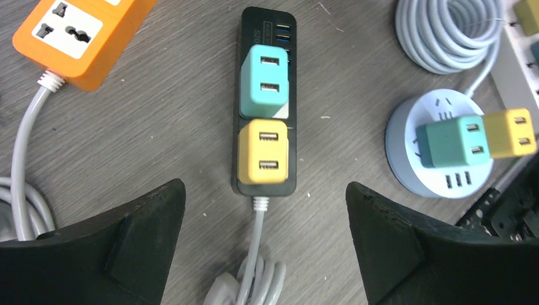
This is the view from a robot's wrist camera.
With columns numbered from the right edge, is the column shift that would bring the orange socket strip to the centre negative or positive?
negative
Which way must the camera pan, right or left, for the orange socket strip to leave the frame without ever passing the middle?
right
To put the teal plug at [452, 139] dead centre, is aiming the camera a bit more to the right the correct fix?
yes
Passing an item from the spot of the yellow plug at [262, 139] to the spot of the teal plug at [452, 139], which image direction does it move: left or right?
right
